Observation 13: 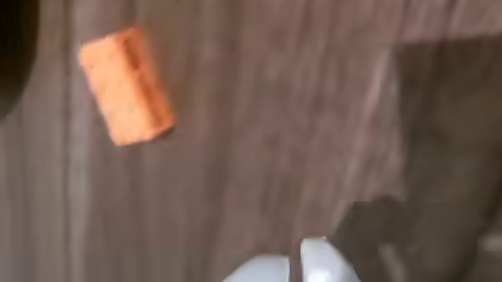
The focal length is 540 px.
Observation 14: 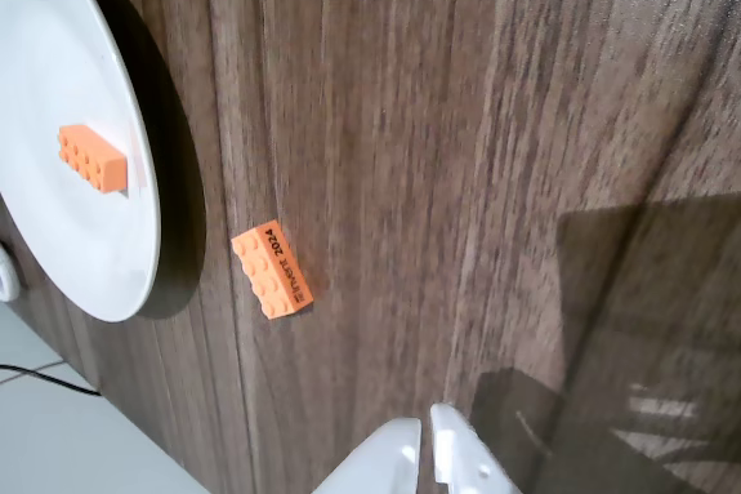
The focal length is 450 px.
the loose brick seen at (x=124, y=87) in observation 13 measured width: 2.2 centimeters.
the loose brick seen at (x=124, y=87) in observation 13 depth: 16.7 centimeters.
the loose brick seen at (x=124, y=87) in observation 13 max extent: 3.5 centimeters.
